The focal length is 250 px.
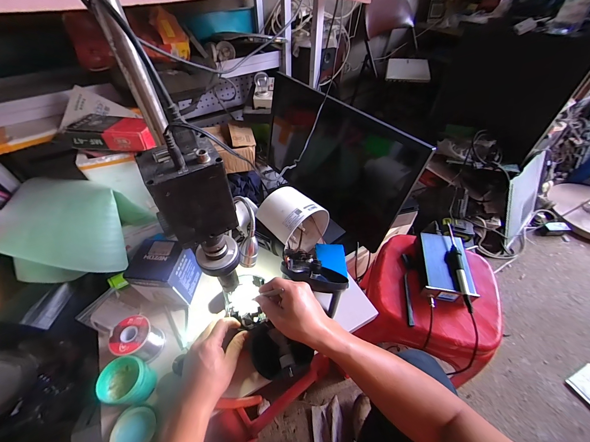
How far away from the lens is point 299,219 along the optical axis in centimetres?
48.6

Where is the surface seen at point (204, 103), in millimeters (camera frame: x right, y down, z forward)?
(-463, -603, 1277)

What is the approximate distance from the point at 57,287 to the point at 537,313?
156.5cm

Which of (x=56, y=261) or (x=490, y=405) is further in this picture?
(x=490, y=405)

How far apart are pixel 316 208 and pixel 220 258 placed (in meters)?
0.237

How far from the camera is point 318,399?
788 millimetres

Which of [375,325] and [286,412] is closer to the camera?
[375,325]

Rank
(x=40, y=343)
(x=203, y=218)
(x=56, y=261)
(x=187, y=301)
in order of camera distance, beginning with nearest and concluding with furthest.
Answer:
1. (x=203, y=218)
2. (x=187, y=301)
3. (x=56, y=261)
4. (x=40, y=343)

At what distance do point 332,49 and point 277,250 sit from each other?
1.095 metres

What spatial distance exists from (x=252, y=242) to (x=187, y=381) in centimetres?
22.6

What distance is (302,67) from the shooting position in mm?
1134

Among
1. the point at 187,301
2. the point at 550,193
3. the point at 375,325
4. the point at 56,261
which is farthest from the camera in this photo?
the point at 550,193

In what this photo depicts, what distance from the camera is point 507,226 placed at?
3.488 feet

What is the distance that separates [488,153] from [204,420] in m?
1.320

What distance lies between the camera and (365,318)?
512mm

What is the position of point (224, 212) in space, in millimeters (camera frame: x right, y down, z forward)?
(-73, -9, 259)

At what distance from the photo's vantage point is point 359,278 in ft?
2.989

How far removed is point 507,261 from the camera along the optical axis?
1.074 m

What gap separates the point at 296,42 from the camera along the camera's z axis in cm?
110.6

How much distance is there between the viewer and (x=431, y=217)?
1064 millimetres

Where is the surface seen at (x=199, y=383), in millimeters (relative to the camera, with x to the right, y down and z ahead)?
(-139, 237, 363)

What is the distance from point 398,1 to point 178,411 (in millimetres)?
2135

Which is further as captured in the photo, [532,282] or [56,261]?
[532,282]
